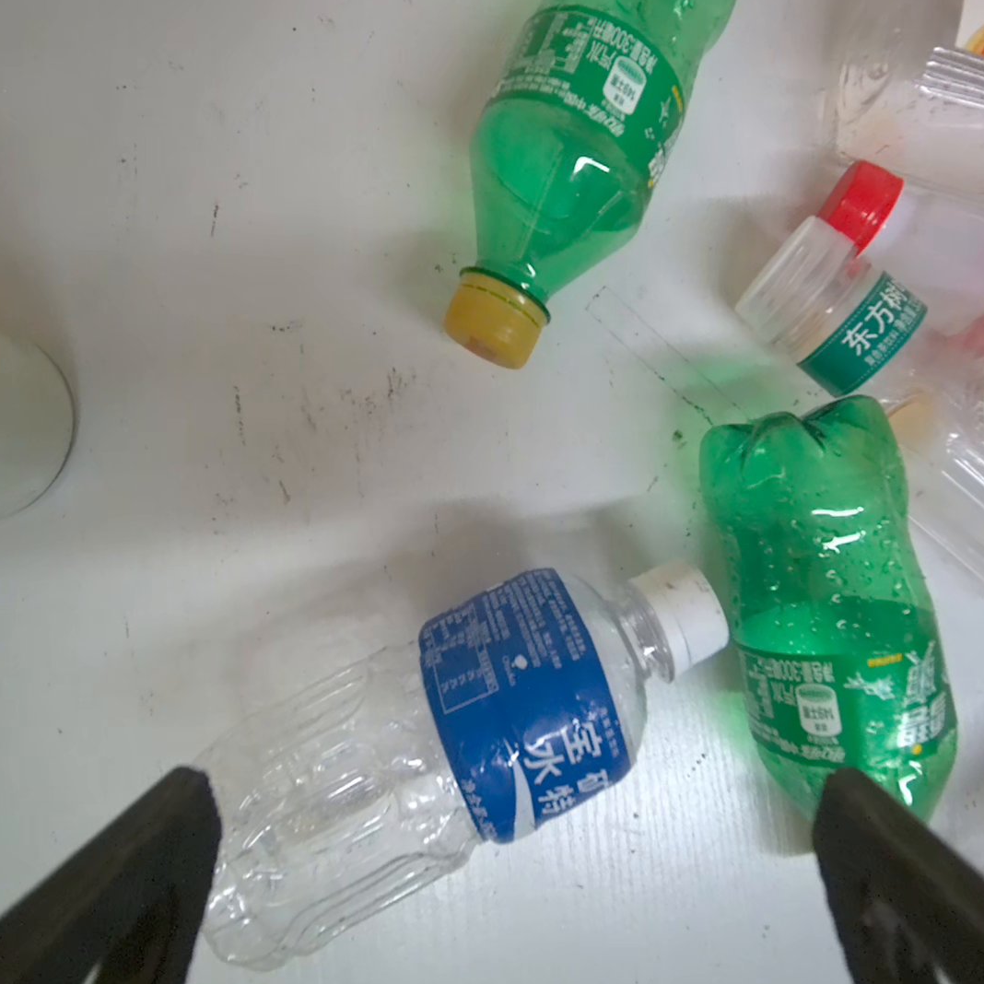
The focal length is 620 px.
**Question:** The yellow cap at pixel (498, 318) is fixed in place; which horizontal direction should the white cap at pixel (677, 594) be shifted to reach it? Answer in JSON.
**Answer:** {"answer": "left"}

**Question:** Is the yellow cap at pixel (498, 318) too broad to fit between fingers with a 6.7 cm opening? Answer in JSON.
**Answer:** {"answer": false}

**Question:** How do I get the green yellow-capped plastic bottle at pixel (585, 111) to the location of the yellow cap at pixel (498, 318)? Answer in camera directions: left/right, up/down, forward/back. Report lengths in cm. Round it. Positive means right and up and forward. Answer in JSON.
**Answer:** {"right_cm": -3, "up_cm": -5, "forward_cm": 1}

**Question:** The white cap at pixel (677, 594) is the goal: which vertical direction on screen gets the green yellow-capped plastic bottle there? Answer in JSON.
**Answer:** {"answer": "down"}

